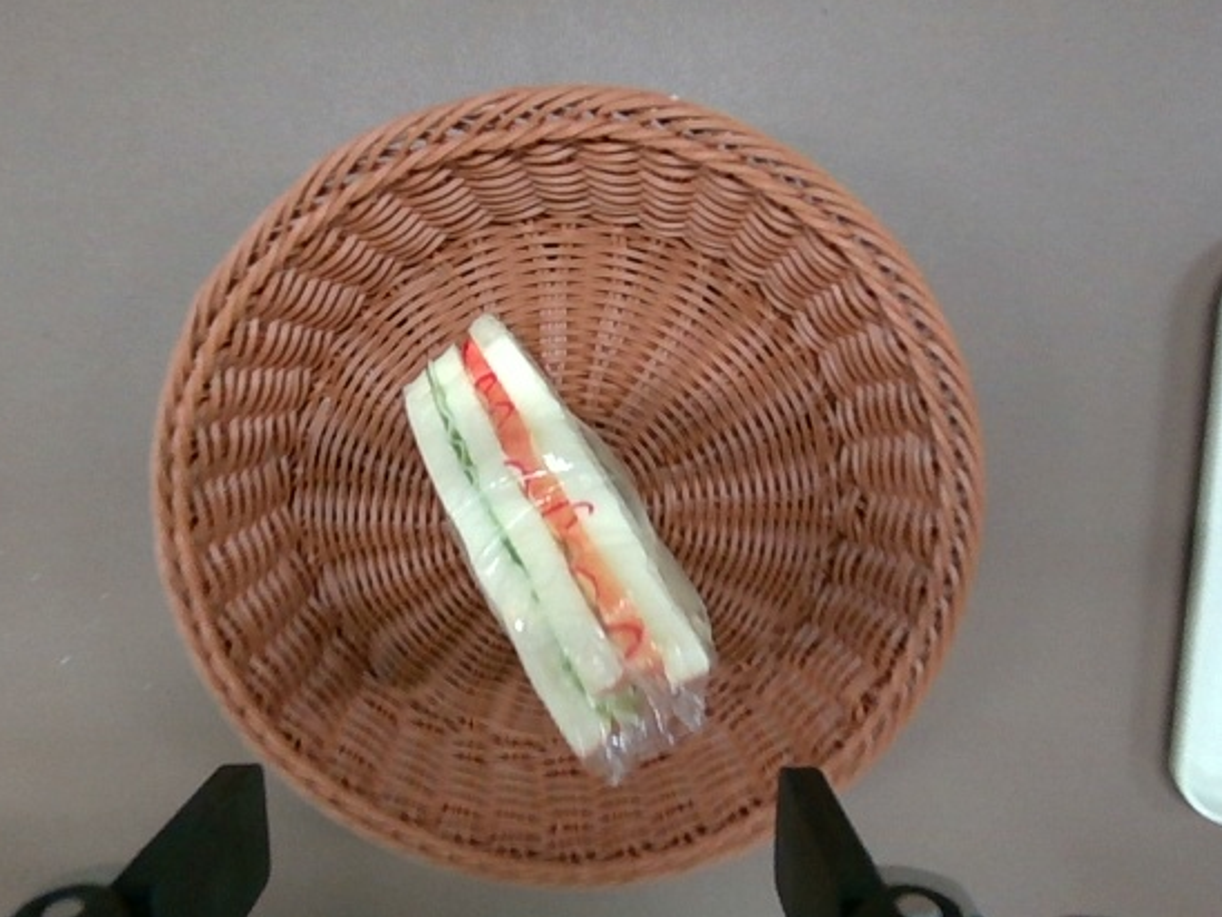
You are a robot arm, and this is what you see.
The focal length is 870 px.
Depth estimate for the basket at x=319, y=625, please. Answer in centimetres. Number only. 35.6
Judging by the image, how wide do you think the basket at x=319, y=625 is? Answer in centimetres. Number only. 28.8
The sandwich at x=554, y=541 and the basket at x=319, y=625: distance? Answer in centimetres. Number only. 14.2
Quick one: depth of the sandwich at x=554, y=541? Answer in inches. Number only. 10.4
